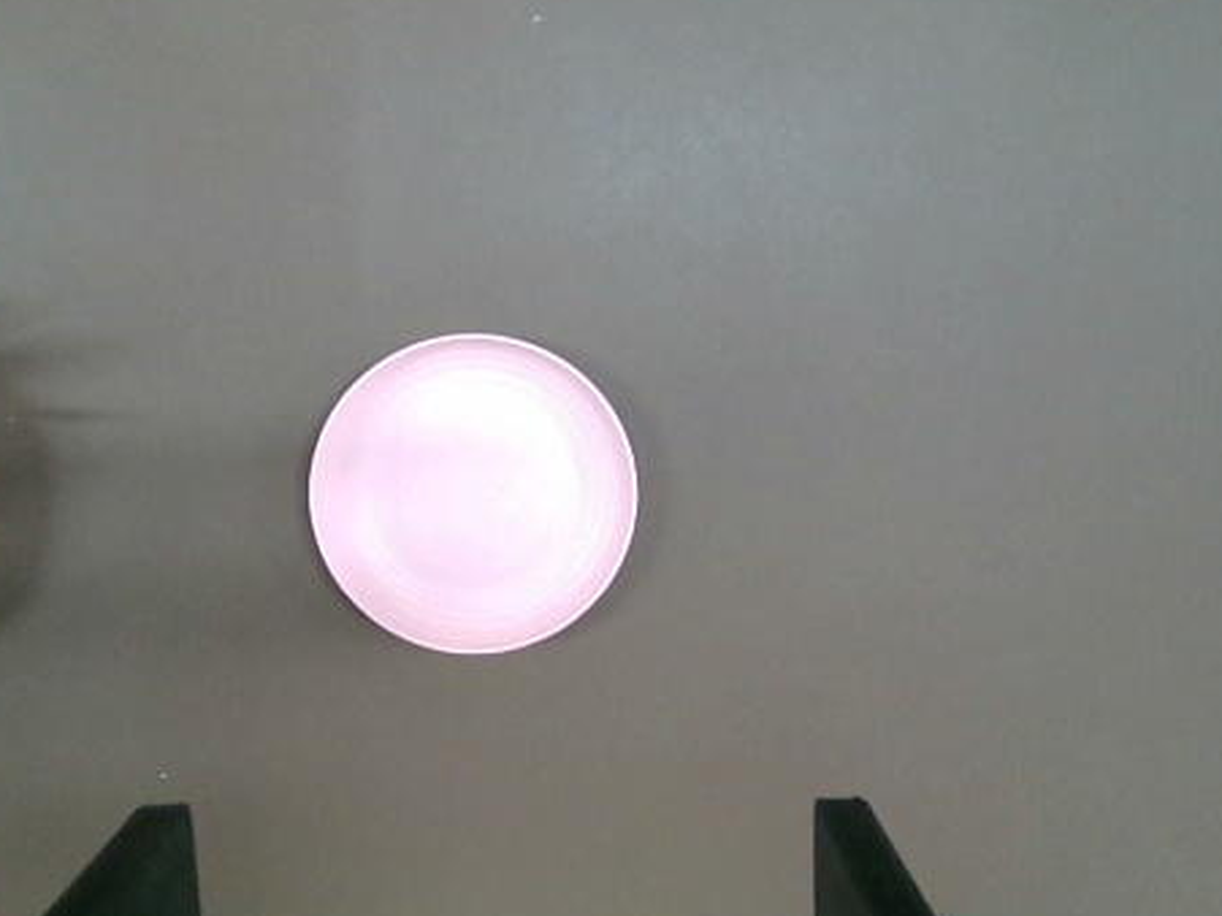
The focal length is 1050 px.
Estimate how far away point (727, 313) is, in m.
0.65
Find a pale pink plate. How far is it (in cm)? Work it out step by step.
Position in the image: (475, 464)
Edge pixels: (359, 380), (587, 608)
Span in the image = sqrt((587 - 359)^2 + (608 - 380)^2) = 322 px
Real span: about 19.7 cm
Depth = focal length * real span / span in the image = 1050 * 19.7 / 322 = 64.2 cm
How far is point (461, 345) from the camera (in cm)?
63.3
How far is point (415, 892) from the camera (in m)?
0.69
